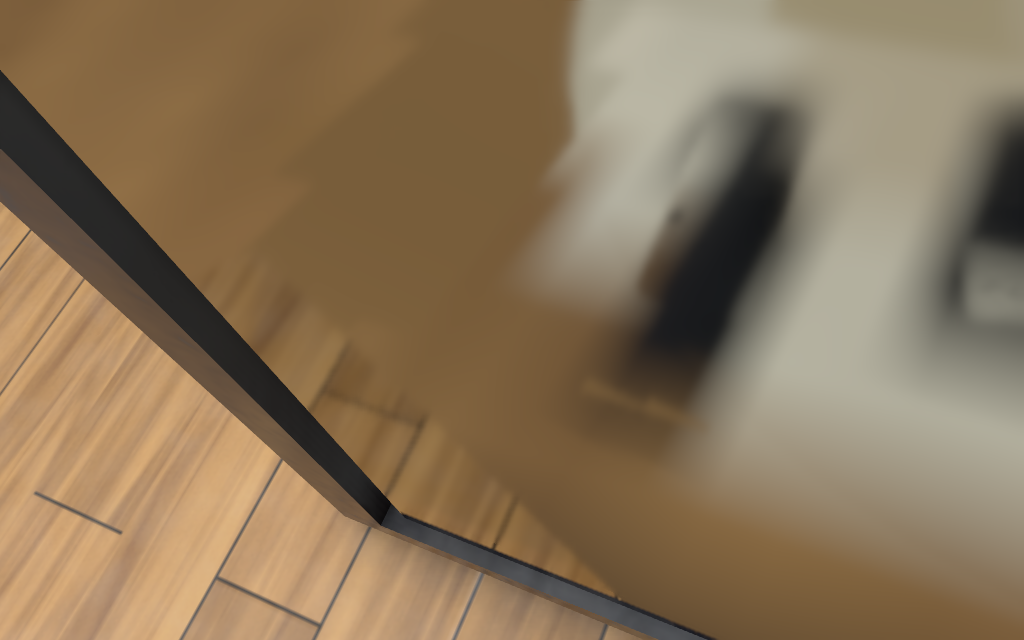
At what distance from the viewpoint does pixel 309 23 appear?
8.27 inches

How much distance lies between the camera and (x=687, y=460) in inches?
14.08

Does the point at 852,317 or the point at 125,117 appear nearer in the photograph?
the point at 852,317

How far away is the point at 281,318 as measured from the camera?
0.42m

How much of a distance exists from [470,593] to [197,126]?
602mm

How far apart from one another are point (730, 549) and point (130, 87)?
1.111 feet

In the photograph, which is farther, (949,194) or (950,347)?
(950,347)

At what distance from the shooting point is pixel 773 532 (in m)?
0.39

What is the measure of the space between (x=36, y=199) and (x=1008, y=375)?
37.6cm

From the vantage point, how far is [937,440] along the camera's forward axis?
0.26 metres

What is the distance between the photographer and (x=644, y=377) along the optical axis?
0.30 metres

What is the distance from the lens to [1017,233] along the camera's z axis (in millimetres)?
174

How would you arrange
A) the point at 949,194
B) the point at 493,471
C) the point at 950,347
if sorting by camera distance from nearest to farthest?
the point at 949,194, the point at 950,347, the point at 493,471

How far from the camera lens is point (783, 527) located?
0.38 metres

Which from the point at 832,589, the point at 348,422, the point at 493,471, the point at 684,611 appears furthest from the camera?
the point at 684,611

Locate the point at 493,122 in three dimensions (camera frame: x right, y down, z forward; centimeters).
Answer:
(-0.4, -4.8, 21.4)

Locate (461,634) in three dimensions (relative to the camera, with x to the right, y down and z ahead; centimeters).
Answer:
(-4.5, 27.8, 77.8)

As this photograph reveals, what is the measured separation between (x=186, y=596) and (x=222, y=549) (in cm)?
5.2

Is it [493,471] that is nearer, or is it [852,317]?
[852,317]

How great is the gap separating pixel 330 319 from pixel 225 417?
59.1 cm

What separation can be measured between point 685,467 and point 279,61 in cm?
23.0

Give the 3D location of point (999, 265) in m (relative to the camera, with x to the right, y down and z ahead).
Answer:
(0.102, -0.011, 0.184)

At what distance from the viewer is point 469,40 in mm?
192
